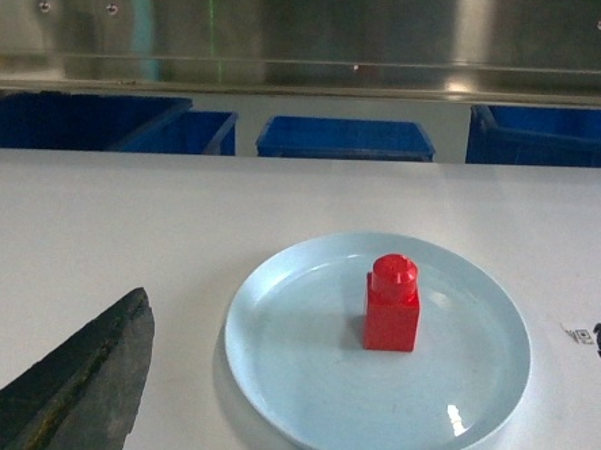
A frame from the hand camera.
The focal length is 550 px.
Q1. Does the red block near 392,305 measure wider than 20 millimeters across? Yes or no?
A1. yes

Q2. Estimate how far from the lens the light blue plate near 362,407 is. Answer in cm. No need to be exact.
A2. 30 centimeters

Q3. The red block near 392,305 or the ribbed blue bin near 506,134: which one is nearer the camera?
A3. the red block

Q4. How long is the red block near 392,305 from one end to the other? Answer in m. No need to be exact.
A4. 0.06 meters

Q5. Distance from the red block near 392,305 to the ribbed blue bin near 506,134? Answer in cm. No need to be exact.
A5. 51 centimeters

